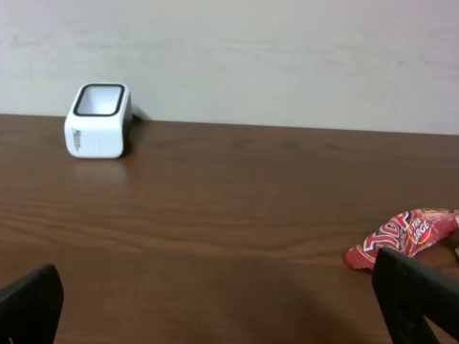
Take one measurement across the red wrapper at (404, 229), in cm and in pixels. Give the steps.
True size ≈ 4.2 cm
Endpoints: (396, 215), (417, 252)
Size in the image = √((417 − 396)² + (252 − 215)²) = 43 px
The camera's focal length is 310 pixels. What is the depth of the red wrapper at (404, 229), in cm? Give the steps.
Depth = focal length × true size ÷ size in the image = 310 × 4.2 ÷ 43 = 30.3 cm
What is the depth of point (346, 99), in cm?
57.2
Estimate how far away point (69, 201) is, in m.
0.397
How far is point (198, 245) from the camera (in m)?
0.335
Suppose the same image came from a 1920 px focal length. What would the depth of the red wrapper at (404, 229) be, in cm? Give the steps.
Depth = focal length × true size ÷ size in the image = 1920 × 4.2 ÷ 43 = 187.5 cm
